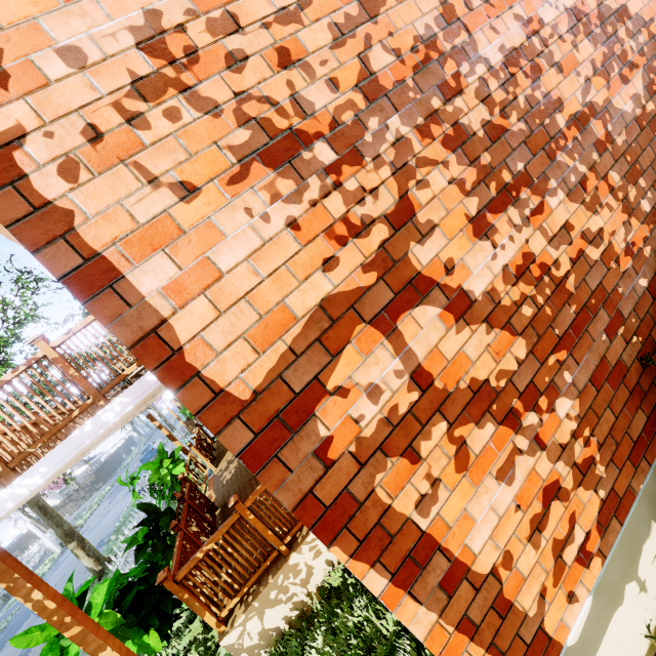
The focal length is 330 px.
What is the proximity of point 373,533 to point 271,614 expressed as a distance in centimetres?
385

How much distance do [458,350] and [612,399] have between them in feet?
4.45

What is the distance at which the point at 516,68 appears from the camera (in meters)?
2.26

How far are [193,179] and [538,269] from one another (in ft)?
6.98

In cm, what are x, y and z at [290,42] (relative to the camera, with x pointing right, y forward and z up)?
(-19, 170, 148)

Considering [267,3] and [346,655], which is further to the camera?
[346,655]

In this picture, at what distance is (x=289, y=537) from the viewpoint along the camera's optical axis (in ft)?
14.6

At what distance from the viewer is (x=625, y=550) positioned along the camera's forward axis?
2205 millimetres

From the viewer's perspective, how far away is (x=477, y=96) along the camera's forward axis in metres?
2.11

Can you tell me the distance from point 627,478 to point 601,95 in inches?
113

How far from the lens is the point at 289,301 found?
158cm

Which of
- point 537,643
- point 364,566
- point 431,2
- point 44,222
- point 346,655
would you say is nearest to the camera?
point 44,222

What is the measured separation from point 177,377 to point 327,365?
2.20 ft

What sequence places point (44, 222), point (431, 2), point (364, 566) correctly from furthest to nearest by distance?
point (431, 2), point (364, 566), point (44, 222)

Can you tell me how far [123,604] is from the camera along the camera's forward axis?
16.5 ft

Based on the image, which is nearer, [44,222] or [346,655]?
[44,222]

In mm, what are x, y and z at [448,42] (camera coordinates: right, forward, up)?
(760, 2070, 1802)

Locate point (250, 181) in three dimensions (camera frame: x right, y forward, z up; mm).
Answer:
(-369, 1562, 696)

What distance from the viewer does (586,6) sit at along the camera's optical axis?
8.54ft

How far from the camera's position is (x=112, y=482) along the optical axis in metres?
40.8

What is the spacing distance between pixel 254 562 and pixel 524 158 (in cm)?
522

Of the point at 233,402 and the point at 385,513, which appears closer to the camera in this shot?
the point at 233,402

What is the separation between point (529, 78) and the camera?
2297 mm
